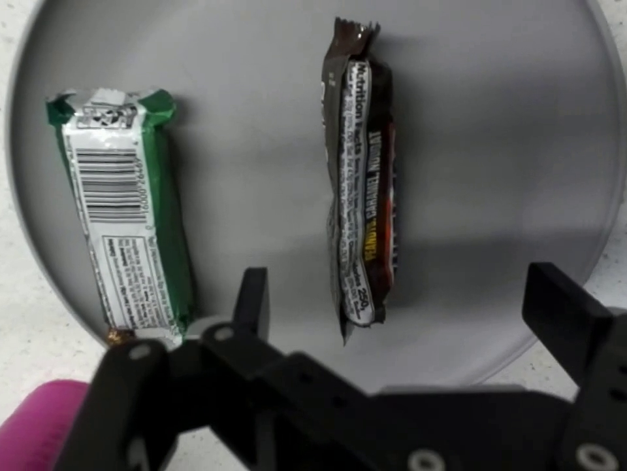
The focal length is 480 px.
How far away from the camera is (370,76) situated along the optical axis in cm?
17.1

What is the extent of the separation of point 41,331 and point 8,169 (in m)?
0.106

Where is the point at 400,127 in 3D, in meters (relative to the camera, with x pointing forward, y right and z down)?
(0.208, 0.038, -0.047)

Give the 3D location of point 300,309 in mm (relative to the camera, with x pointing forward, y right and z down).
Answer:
(252, -7, 39)

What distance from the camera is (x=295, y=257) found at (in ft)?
0.780

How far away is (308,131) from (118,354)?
0.436 feet

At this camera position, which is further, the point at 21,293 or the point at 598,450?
the point at 21,293

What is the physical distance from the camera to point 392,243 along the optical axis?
0.687 ft

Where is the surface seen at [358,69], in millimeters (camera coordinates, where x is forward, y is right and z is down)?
(171, 16, -59)

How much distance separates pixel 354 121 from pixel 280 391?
0.385ft

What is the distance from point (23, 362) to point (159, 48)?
20.2cm

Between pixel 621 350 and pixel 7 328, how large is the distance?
0.288m

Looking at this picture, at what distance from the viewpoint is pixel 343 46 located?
179 mm

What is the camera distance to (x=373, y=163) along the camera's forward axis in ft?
0.623

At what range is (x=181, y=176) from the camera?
8.60 inches

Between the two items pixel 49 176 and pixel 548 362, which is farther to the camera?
pixel 548 362

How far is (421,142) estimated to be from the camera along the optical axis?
0.211 metres

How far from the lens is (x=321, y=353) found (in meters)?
0.264

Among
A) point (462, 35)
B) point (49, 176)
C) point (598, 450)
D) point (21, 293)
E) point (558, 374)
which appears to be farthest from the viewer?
point (558, 374)

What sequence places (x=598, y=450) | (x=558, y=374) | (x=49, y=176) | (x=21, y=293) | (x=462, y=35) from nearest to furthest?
(x=598, y=450)
(x=462, y=35)
(x=49, y=176)
(x=21, y=293)
(x=558, y=374)

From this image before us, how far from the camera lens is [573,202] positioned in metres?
0.220

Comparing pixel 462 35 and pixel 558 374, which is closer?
pixel 462 35

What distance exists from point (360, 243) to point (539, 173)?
89 millimetres
